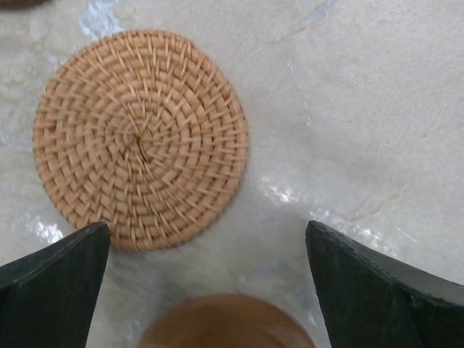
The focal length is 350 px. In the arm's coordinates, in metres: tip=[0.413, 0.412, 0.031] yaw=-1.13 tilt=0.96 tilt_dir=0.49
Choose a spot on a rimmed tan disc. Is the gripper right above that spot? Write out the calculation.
Rimmed tan disc: pixel (223, 344)
Spot straight below the gripper: (206, 229)
Offset right in the image ≈ 0.007 m
Offset up in the image ≈ -0.051 m
Image right, in the arm's axes = (cos(yaw), sin(yaw)) = (cos(-1.13), sin(-1.13)) = (0.427, -0.904)
Image up, in the arm's axes = (-sin(yaw), cos(yaw)) = (0.904, 0.427)
Move = offset right × image right + offset up × image up = 0.007 × (0.427, -0.904) + (-0.051) × (0.904, 0.427) = (-0.043, -0.028) m
Target = tip + move = (0.413, 0.412) + (-0.043, -0.028) = (0.370, 0.384) m
Length of the move = √((-0.043)² + (-0.028)²) = 0.051 m
Lined up (within 0.02 m)? 0.051 ≥ 0.02, so no
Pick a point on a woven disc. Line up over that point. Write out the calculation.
Woven disc: pixel (140, 132)
Spot straight below the gripper: (206, 229)
Offset right in the image ≈ -0.029 m
Offset up in the image ≈ 0.042 m
Image right, in the arm's axes = (cos(yaw), sin(yaw)) = (cos(-1.13), sin(-1.13)) = (0.427, -0.904)
Image up, in the arm's axes = (-sin(yaw), cos(yaw)) = (0.904, 0.427)
Move = offset right × image right + offset up × image up = -0.029 × (0.427, -0.904) + 0.042 × (0.904, 0.427) = (0.026, 0.044) m
Target = tip + move = (0.413, 0.412) + (0.026, 0.044) = (0.439, 0.456) m
Length of the move = √(0.026² + 0.044²) = 0.051 m
Lined up before the move (within 0.02 m)? 0.051 ≥ 0.02, so no
